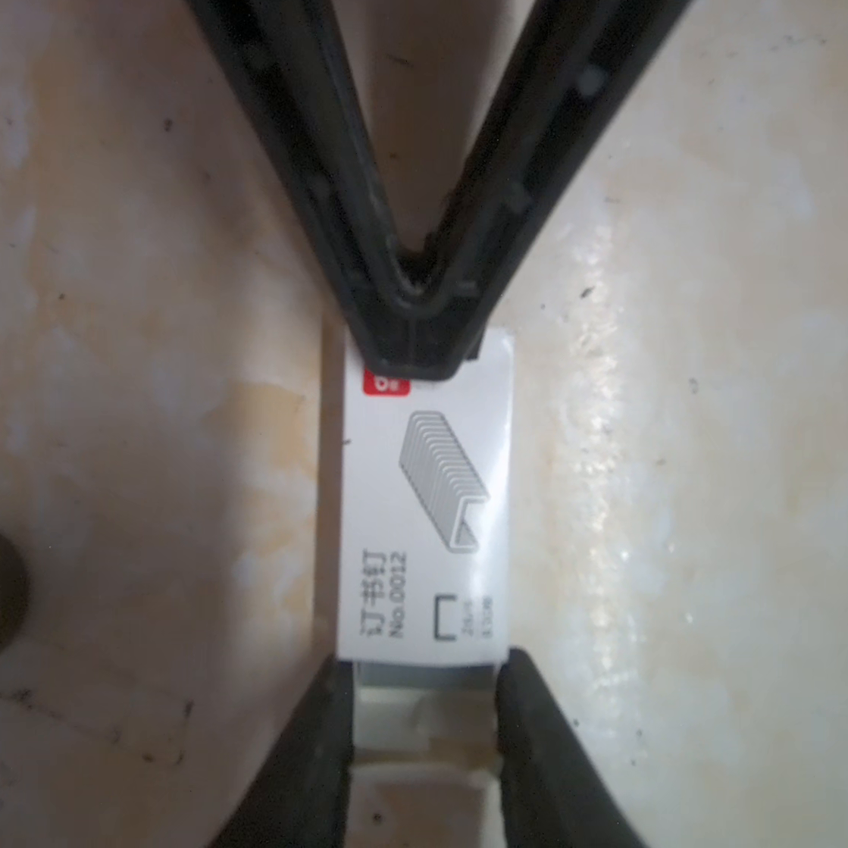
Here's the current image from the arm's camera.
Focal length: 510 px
Query: Suppose the image is rotated 180 degrees. Which of the white sleeve near <427, 507> or the staples near <427, 674> would end up nearer the top edge?
Result: The staples
Query: If the picture were flipped upside down, would the staples near <427, 674> be below the white sleeve near <427, 507>?
Result: No
